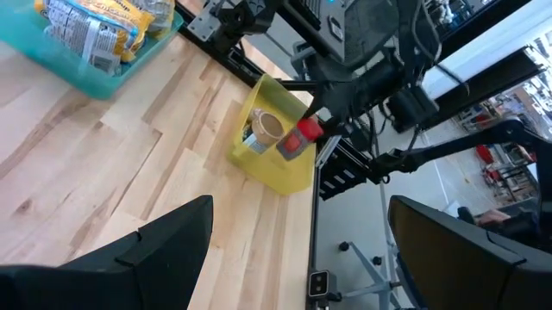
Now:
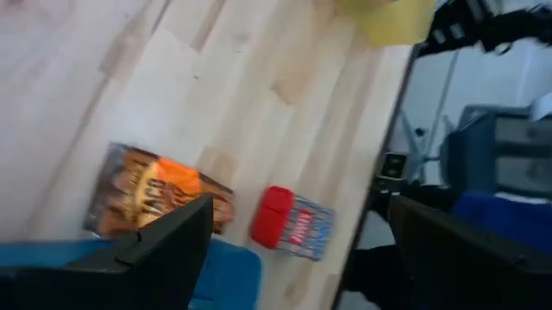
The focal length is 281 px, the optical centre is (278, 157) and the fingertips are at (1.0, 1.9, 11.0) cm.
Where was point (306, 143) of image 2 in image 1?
[238, 276]
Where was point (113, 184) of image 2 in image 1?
out of view
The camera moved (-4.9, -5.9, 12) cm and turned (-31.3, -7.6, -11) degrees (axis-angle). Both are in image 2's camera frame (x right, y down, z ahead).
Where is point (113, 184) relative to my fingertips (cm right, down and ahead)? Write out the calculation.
Match in image 1: out of view, so can't triangulate
Estimated depth ≈ 23.3 cm
Right of the camera ≈ -13.9 cm
Down from the camera ≈ 2.3 cm
From the fingertips = (right, down, depth) − fingertips = (-13.9, 2.3, 23.3) − (1.0, 1.9, 11.0) = (-14.9, 0.4, 12.3) cm
Between the fingers? no
